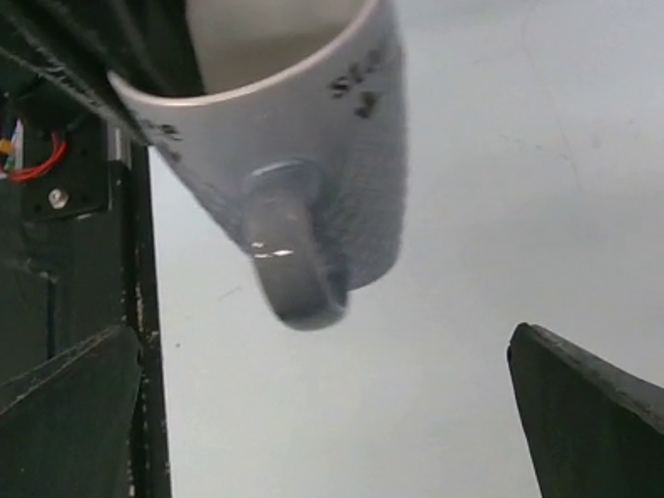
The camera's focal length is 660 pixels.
**what is the distance from camera to point (176, 390) minus the distance to point (390, 116)
[m]**
About 0.29 m.

**How far away from the viewer does point (179, 72) sit (m)?**
About 0.17 m.

**What's the depth of point (109, 104) in this frame (m)?**
About 0.16 m.

**Point (316, 355) is less than 1.1 m from camera, true? (Y/N)**
Y.

**What's the as-the-crow-flies distance from point (373, 413) to point (156, 189) (m)?**
About 0.24 m.

**Need depth of point (373, 413) from the camera. [m]**
About 0.43 m.

**Point (156, 189) is less than 1.1 m from camera, true? (Y/N)**
Y.

